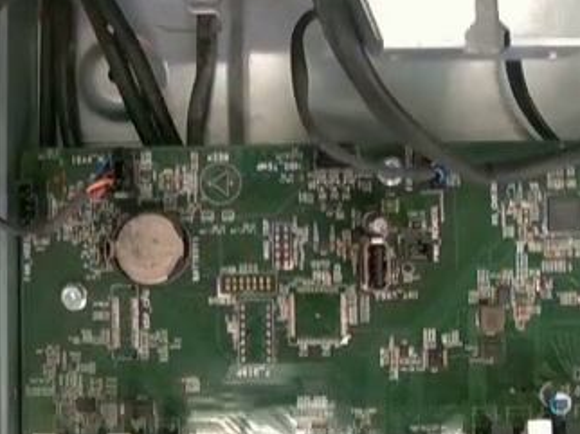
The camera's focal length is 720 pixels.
distance from camera to point [40, 290]?
(1) 45.2 centimeters (2) 10.1 centimeters (3) 21.3 centimeters
Answer: 3
Point [449, 308] is how far from the camera?
(1) 21.2 centimeters (2) 39.3 centimeters (3) 11.4 centimeters (4) 72.9 centimeters
Answer: 1
Guess how far point [105, 29] is from the lens.
(1) 13.0 centimeters (2) 22.0 centimeters
Answer: 2
Roughly how far is point [40, 290] from point [238, 126] in the actual scene?
(1) 3.9 centimeters (2) 15.8 centimeters (3) 1.9 centimeters (4) 7.8 centimeters
Answer: 4
Work out how far point [105, 29] is from point [487, 249].
(1) 13.4 centimeters (2) 7.5 centimeters
Answer: 1
Depth to point [238, 126], please.
(1) 22.7 centimeters (2) 12.0 centimeters
Answer: 1
I'm wondering how far point [283, 312] is from point [22, 74].
(1) 21.3 centimeters (2) 83.7 centimeters (3) 10.7 centimeters (4) 42.2 centimeters
Answer: 3
Give me the range from the camera to point [283, 312].
(1) 12.5 centimeters (2) 21.3 centimeters (3) 7.4 centimeters
Answer: 2
